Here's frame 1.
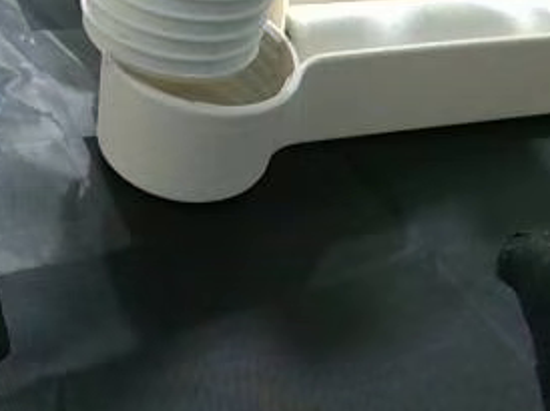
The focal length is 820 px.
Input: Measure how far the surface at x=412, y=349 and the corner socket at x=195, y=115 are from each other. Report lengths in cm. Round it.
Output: 9cm
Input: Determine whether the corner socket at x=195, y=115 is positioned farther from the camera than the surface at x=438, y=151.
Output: no
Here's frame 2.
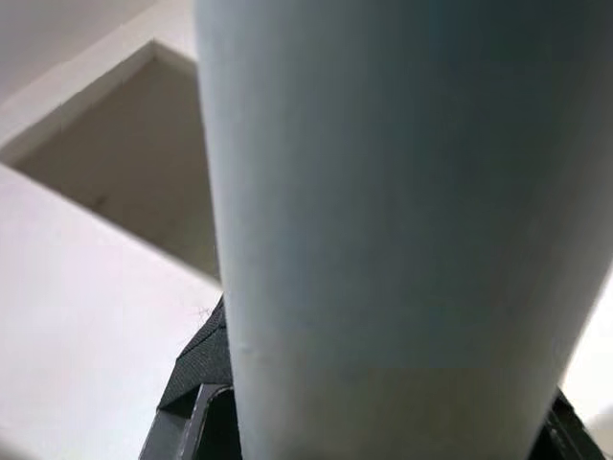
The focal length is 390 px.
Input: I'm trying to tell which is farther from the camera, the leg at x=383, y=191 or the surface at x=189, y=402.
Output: the surface at x=189, y=402
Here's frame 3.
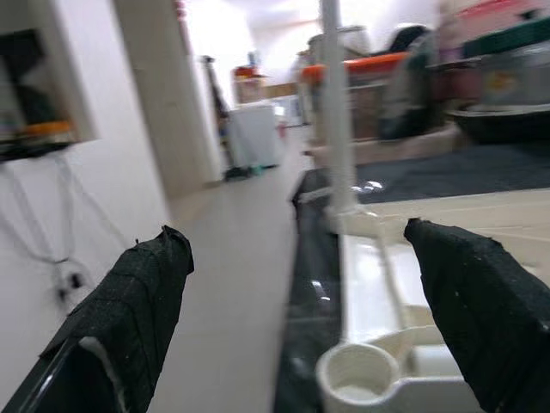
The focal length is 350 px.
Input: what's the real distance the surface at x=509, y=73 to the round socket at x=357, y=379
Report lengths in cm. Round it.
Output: 97cm
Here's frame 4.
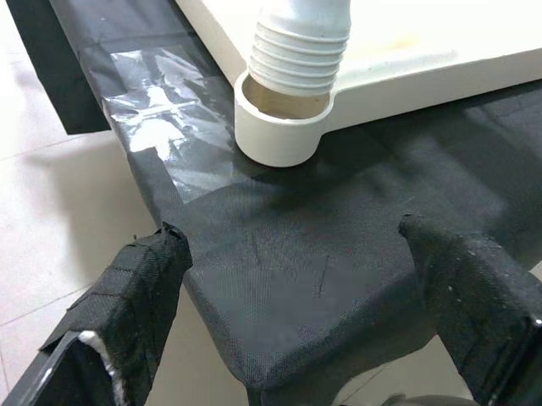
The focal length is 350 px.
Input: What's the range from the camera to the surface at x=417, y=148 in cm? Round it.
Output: 26cm
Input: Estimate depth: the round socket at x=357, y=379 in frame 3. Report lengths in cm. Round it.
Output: 25cm
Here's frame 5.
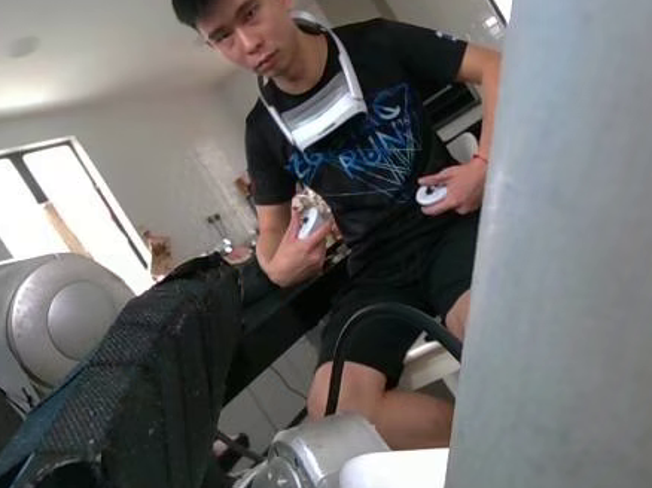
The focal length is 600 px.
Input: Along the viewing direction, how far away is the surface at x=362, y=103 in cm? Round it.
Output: 106cm
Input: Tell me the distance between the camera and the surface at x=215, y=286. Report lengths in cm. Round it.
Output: 9cm
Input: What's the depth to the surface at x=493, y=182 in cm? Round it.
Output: 5cm
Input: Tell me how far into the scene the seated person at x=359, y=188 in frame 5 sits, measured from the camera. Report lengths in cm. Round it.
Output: 110cm
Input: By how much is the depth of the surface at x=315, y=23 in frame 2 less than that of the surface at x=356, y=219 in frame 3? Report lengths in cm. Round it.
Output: 47cm
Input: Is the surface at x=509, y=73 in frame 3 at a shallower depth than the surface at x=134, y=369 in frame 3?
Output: no
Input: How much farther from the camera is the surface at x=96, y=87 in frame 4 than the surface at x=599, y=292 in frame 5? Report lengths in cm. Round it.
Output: 22cm
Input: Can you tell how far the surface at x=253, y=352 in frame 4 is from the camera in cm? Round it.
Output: 16cm
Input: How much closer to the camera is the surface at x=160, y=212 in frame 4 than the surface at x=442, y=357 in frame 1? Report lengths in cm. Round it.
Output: 4cm
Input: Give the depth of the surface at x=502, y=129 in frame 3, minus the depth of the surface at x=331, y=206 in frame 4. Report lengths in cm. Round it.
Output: 70cm
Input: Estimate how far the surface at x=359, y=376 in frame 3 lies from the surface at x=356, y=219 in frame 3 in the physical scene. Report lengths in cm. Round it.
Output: 30cm
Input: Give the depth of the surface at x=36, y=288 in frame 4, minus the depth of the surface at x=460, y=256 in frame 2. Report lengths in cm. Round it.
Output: 77cm
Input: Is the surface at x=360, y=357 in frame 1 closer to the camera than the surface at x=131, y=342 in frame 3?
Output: no
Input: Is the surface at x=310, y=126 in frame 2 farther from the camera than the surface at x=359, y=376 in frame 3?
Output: no
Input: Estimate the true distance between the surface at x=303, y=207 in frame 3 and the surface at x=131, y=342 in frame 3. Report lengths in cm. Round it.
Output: 64cm
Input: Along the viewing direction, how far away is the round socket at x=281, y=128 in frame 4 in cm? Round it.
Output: 20cm
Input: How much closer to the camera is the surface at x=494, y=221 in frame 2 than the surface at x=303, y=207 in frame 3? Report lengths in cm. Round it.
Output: 66cm
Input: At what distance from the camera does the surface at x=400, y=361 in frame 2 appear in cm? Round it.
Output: 5cm
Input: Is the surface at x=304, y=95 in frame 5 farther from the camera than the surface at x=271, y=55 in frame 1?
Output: yes
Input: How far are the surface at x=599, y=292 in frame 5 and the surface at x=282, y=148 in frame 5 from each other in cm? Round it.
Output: 109cm
